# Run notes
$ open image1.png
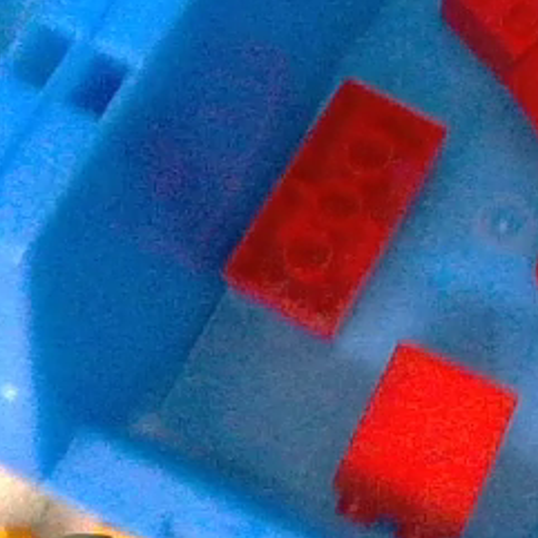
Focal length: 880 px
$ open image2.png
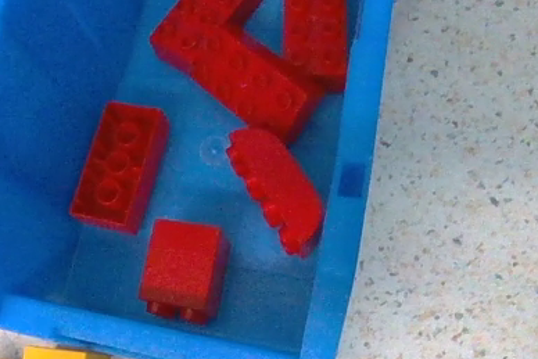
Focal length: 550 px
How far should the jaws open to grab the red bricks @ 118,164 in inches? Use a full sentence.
To grasp the red bricks @ 118,164, the gripper must open about 1.5 inches.

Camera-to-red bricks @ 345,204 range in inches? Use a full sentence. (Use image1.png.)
From where the picture was taken, the red bricks @ 345,204 are about 9.0 inches away.

